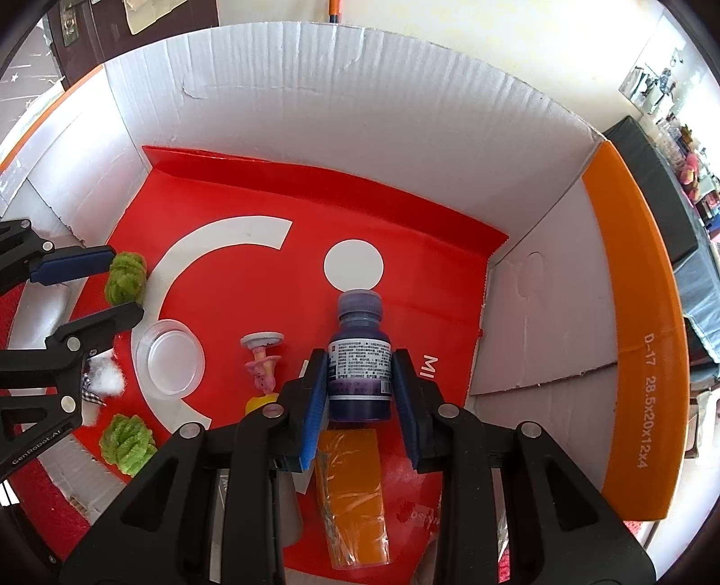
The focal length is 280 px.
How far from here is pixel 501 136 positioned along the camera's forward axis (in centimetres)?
10.7

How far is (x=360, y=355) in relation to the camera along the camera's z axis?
118 mm

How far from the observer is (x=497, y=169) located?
0.417 ft

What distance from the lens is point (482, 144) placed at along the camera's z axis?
116 mm

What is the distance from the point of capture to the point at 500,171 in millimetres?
127

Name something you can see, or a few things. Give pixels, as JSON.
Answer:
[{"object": "box", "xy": [360, 112]}]

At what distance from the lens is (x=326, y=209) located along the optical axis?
18.4cm

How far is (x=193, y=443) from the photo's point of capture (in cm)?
6.3
